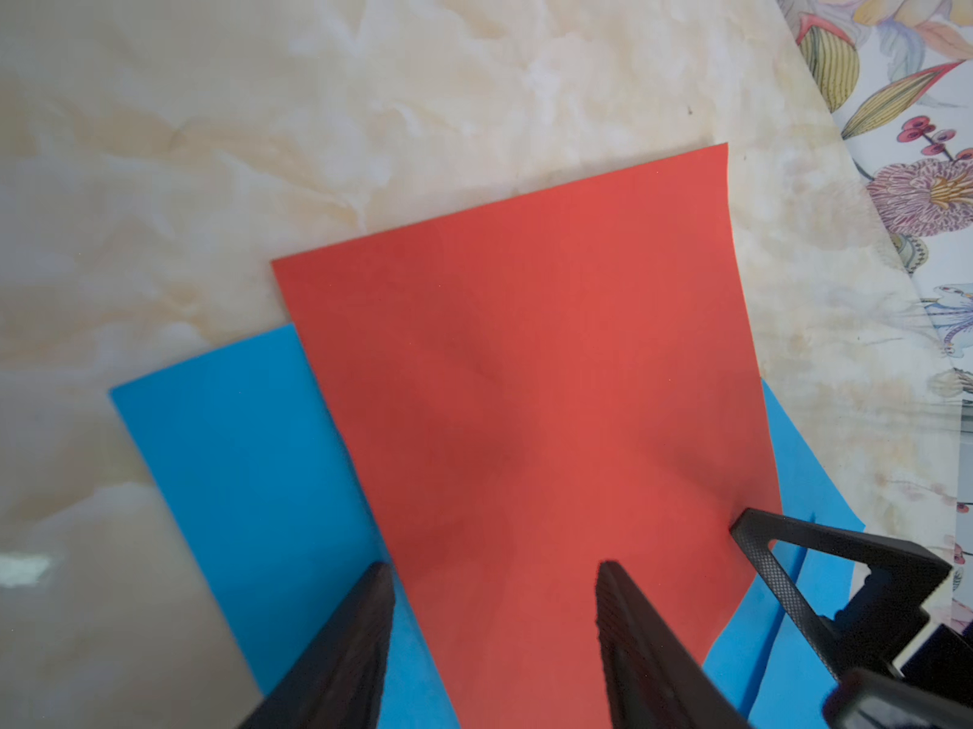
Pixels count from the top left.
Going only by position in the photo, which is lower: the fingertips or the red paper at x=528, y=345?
In the photo, the fingertips appear lower than the red paper at x=528, y=345.
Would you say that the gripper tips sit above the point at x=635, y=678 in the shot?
Yes.
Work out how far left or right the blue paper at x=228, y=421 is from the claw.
Best guess: 5.3 cm to the left.
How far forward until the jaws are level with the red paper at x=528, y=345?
4.8 cm.
